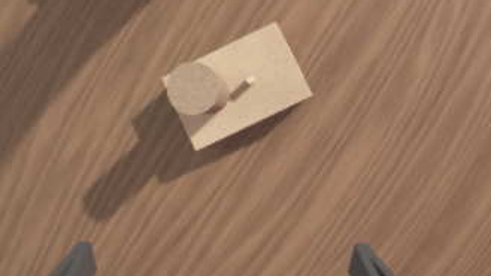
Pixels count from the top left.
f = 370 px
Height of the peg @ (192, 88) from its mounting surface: 5.7 cm
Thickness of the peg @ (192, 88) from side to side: 2.7 cm
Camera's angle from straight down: 5 deg
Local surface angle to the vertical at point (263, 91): 89 deg
